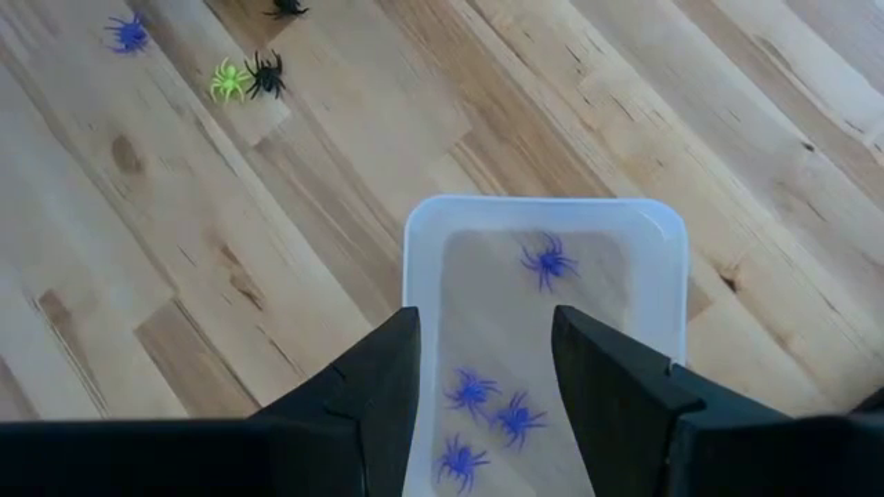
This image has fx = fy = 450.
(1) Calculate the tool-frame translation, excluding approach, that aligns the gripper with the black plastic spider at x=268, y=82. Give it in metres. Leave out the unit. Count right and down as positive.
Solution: (-0.13, -0.06)
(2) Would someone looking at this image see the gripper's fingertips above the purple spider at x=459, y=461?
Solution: yes
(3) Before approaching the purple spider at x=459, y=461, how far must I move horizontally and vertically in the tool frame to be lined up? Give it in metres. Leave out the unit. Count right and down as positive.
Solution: (-0.01, 0.16)
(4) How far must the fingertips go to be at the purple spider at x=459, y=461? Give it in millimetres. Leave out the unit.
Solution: 189
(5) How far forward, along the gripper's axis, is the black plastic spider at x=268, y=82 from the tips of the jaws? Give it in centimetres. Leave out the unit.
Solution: 22
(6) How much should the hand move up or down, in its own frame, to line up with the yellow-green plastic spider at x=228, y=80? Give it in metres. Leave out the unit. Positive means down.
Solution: -0.06
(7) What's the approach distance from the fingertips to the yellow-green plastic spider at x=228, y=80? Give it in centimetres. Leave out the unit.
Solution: 23
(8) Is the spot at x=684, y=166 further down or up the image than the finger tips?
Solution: up
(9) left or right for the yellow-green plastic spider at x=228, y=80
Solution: left
